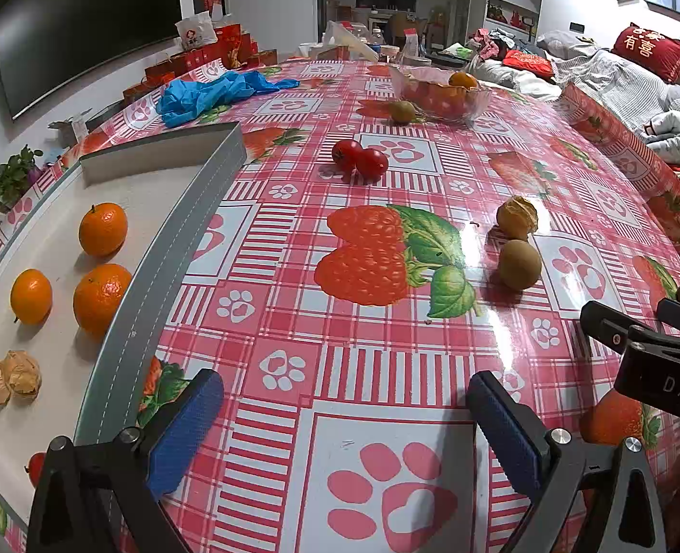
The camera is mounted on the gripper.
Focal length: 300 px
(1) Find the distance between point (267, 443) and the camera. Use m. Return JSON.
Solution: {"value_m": 0.097}
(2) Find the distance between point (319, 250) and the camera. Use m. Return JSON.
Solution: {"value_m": 0.160}
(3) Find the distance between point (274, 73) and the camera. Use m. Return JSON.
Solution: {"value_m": 0.475}
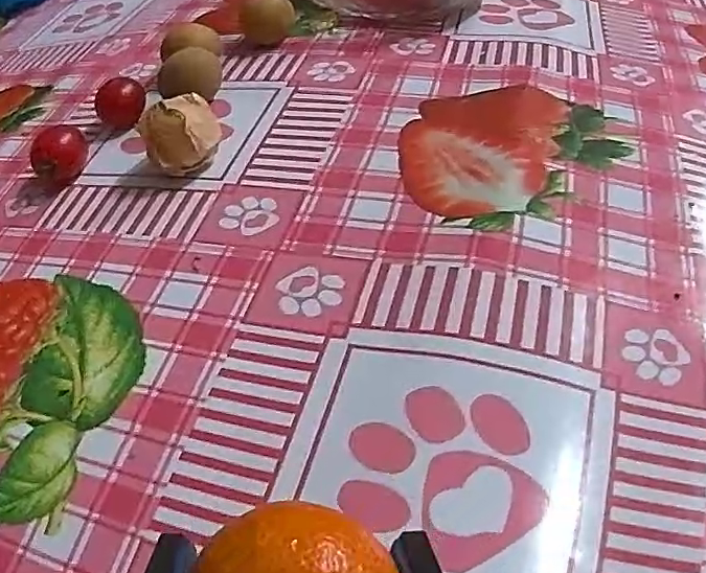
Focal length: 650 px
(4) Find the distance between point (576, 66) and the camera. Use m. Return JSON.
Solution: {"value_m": 0.255}
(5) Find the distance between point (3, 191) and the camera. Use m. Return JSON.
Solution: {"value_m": 0.238}
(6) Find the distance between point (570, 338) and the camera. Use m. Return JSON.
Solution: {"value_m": 0.163}
